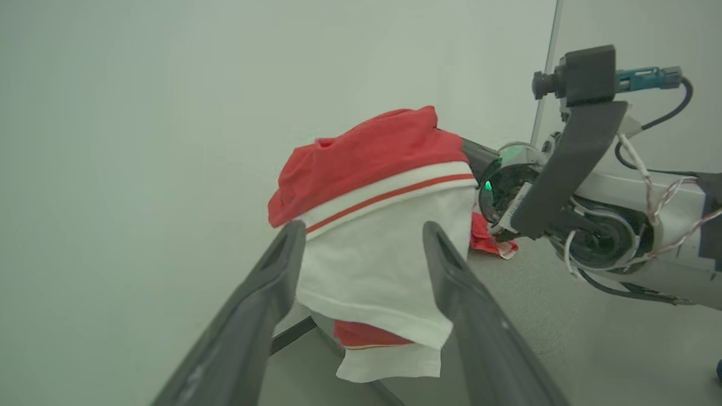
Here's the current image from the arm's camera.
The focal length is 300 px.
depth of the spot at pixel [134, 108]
450 mm
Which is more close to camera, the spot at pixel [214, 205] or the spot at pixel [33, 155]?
the spot at pixel [33, 155]
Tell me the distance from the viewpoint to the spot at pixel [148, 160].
479 mm
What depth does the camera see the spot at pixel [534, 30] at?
980 mm
